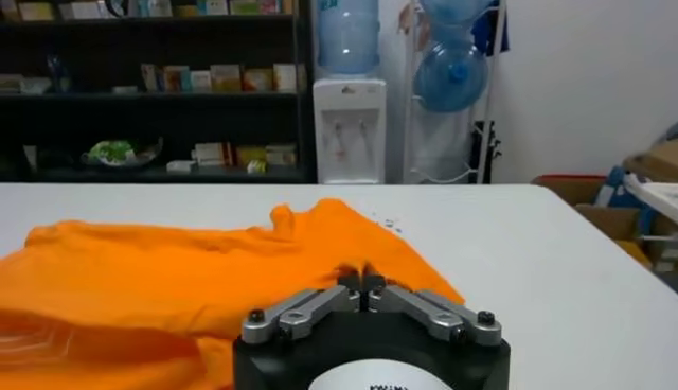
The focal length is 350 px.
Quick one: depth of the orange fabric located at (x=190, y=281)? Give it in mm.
The depth is 379mm.

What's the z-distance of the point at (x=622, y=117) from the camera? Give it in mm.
The camera is 1736mm from the point at (x=622, y=117).

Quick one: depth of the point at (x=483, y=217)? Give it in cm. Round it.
51cm from the camera.

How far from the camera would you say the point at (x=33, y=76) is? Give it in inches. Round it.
The point at (x=33, y=76) sits about 71in away.

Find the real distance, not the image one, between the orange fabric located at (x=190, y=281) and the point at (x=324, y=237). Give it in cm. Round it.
My estimate is 17cm.

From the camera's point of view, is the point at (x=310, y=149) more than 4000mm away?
No

